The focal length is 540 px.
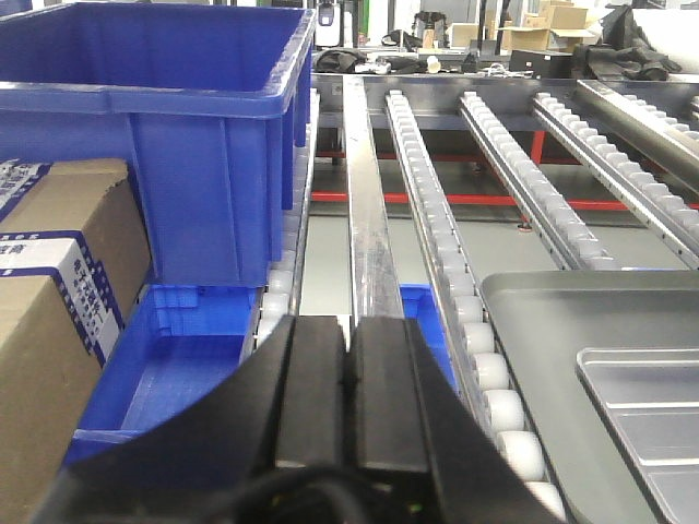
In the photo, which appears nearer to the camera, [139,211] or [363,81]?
[139,211]

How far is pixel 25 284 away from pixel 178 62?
559mm

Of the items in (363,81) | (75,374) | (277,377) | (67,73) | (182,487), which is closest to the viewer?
(182,487)

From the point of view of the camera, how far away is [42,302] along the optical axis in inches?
10.88

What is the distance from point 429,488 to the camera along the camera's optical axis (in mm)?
70

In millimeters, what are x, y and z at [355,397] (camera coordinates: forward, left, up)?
(88, -3, -26)

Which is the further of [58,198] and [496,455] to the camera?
[58,198]

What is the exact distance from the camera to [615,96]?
0.95 metres

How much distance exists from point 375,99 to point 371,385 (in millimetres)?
1001

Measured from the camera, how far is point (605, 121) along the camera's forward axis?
93.2 cm

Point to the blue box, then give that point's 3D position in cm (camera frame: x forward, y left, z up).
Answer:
(164, 110), at (35.8, 11.4, 8.4)

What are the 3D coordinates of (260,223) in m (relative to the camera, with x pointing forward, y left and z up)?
(0.431, 0.061, 0.012)

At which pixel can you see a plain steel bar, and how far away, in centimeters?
(367, 197), 58.2 centimeters

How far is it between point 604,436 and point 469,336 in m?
0.12

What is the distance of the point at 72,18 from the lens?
721 millimetres

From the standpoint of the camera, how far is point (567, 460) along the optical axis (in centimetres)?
32.4

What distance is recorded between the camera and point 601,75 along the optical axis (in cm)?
106.4

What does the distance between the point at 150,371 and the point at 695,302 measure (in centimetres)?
95.4

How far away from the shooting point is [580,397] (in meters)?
0.37
